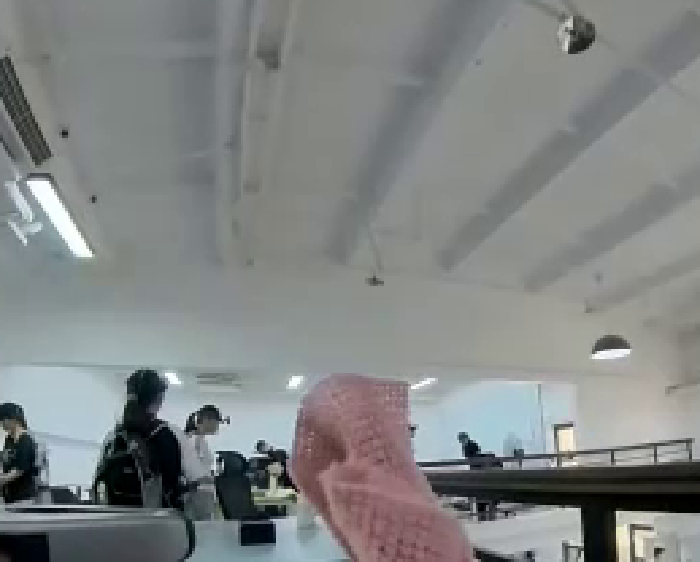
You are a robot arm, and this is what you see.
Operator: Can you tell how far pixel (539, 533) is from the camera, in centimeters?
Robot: 457.5 cm
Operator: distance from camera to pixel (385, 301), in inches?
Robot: 212.0 in
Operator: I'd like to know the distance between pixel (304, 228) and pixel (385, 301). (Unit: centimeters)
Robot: 142.9 cm
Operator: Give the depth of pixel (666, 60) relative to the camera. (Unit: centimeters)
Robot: 254.9 cm
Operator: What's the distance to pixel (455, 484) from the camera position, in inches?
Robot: 42.5 in
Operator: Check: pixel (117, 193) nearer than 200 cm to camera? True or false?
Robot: false
